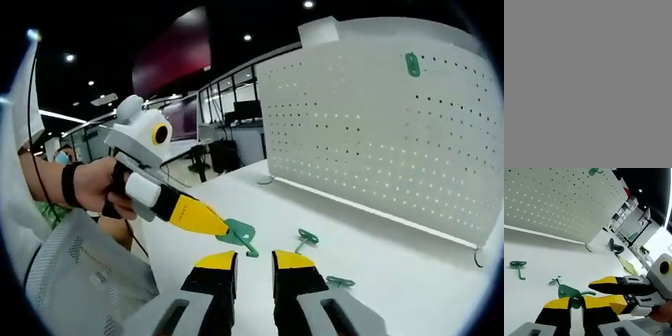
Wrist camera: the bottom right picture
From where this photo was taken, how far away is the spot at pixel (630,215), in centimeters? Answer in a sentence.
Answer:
The spot at pixel (630,215) appears at a camera distance of 489.8 centimeters.
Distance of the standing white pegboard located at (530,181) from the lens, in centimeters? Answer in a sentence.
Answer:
From where the picture was taken, the standing white pegboard located at (530,181) is about 22.3 centimeters away.
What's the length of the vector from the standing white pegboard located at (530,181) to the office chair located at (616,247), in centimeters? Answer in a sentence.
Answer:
The real-world distance between the standing white pegboard located at (530,181) and the office chair located at (616,247) is approximately 86.8 centimeters.
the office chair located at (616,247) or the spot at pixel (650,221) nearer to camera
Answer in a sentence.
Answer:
Looking at the office chair located at (616,247) and the spot at pixel (650,221), what sits nearer the lens is the office chair located at (616,247).
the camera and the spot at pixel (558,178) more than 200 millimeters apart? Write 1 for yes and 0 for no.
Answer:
1
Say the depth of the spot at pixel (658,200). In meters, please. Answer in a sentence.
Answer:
Seen from the camera, the spot at pixel (658,200) lies at a depth of 3.383 meters.
